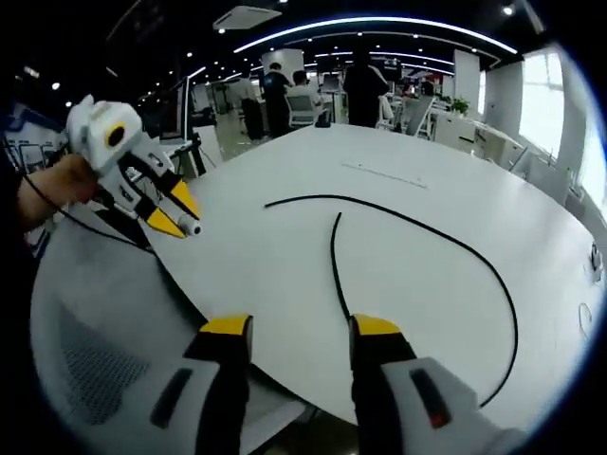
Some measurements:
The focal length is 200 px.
* **camera range to the spot at pixel (390, 378) (centimeters):** 5
* **line length the spot at pixel (302, 275) to the spot at pixel (229, 303) (centimeters):** 13
* **nearer the camera, the spot at pixel (229, 303) or the spot at pixel (248, 69):** spot at pixel (229, 303)
* **the spot at pixel (351, 251)–the spot at pixel (248, 69) distance (centimeters):** 542
* **depth to the spot at pixel (235, 321) (centimeters):** 10
